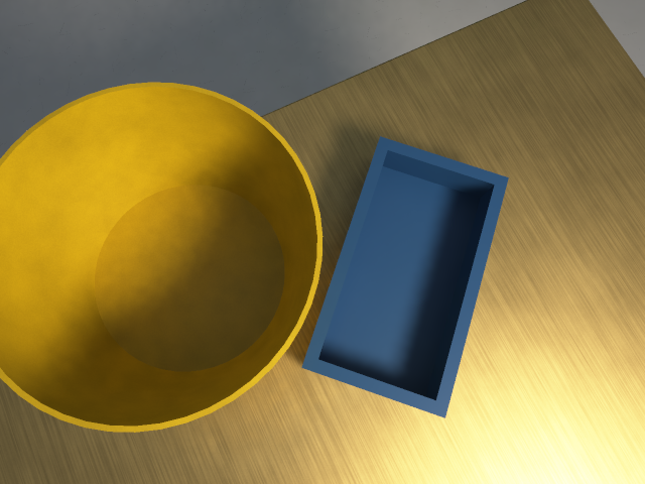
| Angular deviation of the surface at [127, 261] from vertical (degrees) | 90 |
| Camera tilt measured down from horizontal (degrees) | 76 |
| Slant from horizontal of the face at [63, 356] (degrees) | 77 |
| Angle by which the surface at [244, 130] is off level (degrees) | 83 |
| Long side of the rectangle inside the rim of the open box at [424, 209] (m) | 0.150 |
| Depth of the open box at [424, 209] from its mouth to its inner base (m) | 0.029 |
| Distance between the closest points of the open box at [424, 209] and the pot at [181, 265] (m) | 0.015 |
